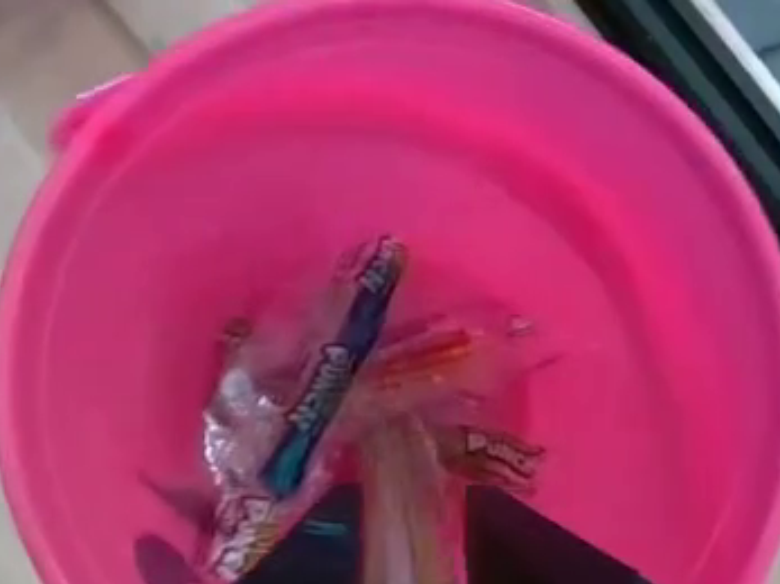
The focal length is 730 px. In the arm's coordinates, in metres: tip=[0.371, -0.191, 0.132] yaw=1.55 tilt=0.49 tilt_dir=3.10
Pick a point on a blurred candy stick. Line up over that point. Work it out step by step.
Blurred candy stick: at (407, 551)
Going straight down, the gripper lands at: (392, 511)
Offset right in the picture ≈ 0.004 m
Offset up in the picture ≈ -0.011 m
Picture right, in the arm's axes = (cos(yaw), sin(yaw)) = (cos(1.55), sin(1.55)) = (0.021, 1.000)
Picture up, in the arm's axes = (-sin(yaw), cos(yaw)) = (-1.000, 0.021)
Move = offset right × picture right + offset up × picture up = 0.004 × (0.021, 1.000) + (-0.011) × (-1.000, 0.021) = (0.011, 0.004) m
Target = tip + move = (0.371, -0.191) + (0.011, 0.004) = (0.382, -0.187) m
Length of the move = √(0.011² + 0.004²) = 0.012 m
Lined up before the move (within 0.02 m)? 0.012 < 0.02, so yes
